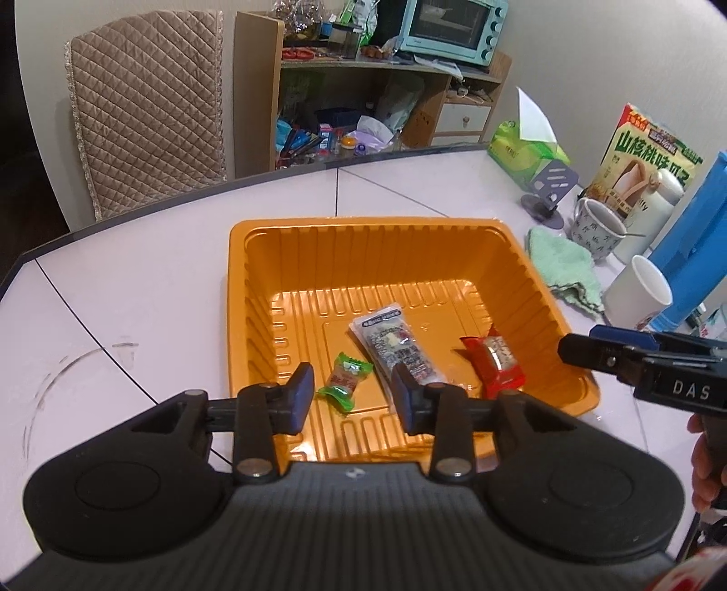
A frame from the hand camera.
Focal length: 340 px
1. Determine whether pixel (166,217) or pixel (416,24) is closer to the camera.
Pixel (166,217).
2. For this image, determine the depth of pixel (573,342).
18.6 centimeters.
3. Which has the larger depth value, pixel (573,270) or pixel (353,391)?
Pixel (573,270).
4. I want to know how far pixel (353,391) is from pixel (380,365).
3.0 centimeters.
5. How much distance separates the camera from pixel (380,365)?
26.6 centimeters.
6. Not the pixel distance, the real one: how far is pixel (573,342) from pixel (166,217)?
42.4 centimeters.
